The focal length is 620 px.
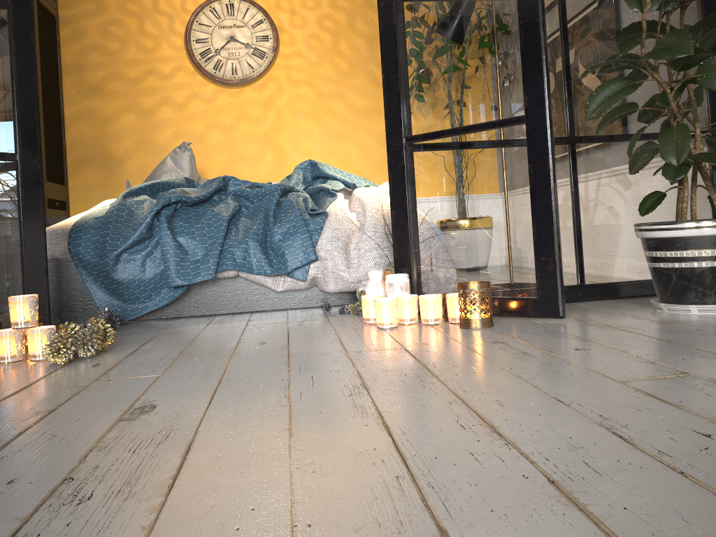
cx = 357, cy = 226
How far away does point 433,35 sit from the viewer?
2.24 metres

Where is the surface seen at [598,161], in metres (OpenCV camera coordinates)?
(0.95, -0.26, 2.45)

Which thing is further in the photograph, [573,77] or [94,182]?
[94,182]

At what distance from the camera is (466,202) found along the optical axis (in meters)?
2.17

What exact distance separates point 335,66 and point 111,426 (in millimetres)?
4256

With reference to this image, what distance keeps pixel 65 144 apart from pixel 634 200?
406cm

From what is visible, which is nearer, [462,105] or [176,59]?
[462,105]

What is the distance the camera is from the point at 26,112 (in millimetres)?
2171

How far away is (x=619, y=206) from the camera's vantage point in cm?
246

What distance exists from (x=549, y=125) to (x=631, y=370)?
0.92 metres

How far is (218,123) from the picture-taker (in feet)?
16.1

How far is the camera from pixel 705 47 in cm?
222

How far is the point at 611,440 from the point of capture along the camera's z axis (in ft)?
2.88

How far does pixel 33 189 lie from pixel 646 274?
233 cm

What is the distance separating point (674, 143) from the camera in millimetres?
1882

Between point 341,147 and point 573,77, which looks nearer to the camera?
point 573,77

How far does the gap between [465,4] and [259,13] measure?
123 inches

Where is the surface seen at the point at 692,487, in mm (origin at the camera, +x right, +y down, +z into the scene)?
(384, 300, 710)

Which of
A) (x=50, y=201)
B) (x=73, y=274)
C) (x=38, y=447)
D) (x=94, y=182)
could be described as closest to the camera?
(x=38, y=447)

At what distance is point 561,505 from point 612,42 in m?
2.22

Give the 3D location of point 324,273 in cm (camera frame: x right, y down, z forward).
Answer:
(-14, 21, 268)

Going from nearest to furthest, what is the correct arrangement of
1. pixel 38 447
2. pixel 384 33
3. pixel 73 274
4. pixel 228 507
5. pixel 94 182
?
pixel 228 507, pixel 38 447, pixel 384 33, pixel 73 274, pixel 94 182

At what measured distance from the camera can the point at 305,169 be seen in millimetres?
3318
